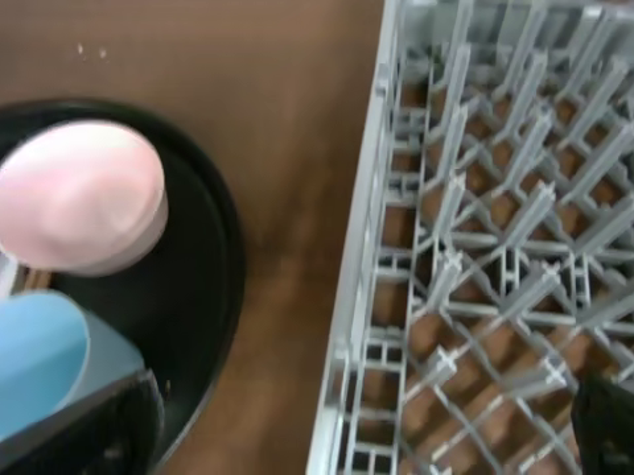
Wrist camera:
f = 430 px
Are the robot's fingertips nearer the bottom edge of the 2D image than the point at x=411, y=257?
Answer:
Yes.
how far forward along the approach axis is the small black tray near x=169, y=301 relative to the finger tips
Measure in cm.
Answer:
20.2 cm.
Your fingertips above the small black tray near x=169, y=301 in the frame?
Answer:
No.
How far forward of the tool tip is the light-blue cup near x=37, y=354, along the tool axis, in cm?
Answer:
13.8 cm.
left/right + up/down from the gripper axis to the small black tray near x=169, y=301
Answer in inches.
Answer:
5.8 in to the left / 4.3 in down.
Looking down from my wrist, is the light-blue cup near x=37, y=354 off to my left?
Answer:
Yes.
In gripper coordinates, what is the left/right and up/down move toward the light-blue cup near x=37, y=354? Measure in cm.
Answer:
20.4 cm to the left / 10.7 cm down.
